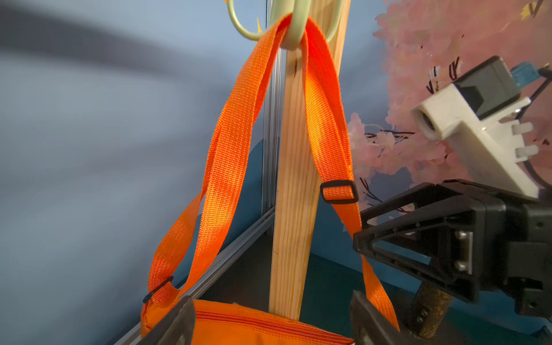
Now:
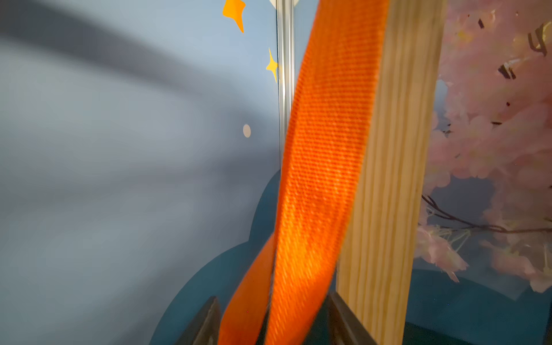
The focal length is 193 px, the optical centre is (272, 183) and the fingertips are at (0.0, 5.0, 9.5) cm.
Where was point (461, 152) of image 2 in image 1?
[381, 154]
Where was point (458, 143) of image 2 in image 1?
[379, 147]
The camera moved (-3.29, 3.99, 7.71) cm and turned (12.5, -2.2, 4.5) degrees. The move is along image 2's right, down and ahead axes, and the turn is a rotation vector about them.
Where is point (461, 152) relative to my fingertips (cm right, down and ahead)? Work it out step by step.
In image 1: (381, 154)
Lens distortion: small
Corrected for the turn = (381, 154) rotated by (-12.5, 2.2, -4.5) degrees = (388, 187)
Disparity in x = 388 - 461 = -73 px
Pixels from centre = 388 - 272 = 116 px
Depth = (focal length × move right - pixels from centre × move ahead) / disparity = (193 × (-3.29) - 116 × 7.71) / (-73) = (-634.97 - 894.36) / (-73) = -1529.33 / (-73) = 20.9 cm
Right of the camera = (x - centre x) × depth / focal length = (461 - 272) × 20.9 / 193 = 20.5 cm
Down from the camera = (y - centre y) × depth / focal length = (152 - 183) × 20.9 / 193 = -3.4 cm
From the fingertips = (right, down, depth) - fingertips = (20.5, -3.4, 20.9) - (0.0, 5.0, 9.5) = (20.5, -8.4, 11.4) cm
Is that point where the fingertips would close? no
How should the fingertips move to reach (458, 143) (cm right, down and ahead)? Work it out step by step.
In image 1: (379, 147)
Lens distortion: small
Corrected for the turn = (379, 147) rotated by (-12.5, 2.2, -4.5) degrees = (385, 181)
Disparity in x = 385 - 458 = -73 px
Pixels from centre = 385 - 272 = 113 px
Depth = (focal length × move right - pixels from centre × move ahead) / disparity = (193 × (-3.29) - 113 × 7.71) / (-73) = (-634.97 - 871.23) / (-73) = -1506.2 / (-73) = 20.6 cm
Right of the camera ≈ 19.8 cm
Down from the camera ≈ -4.1 cm
From the fingertips = (right, down, depth) - fingertips = (19.8, -4.1, 20.6) - (0.0, 5.0, 9.5) = (19.8, -9.1, 11.1) cm
Is that point where the fingertips would close? no
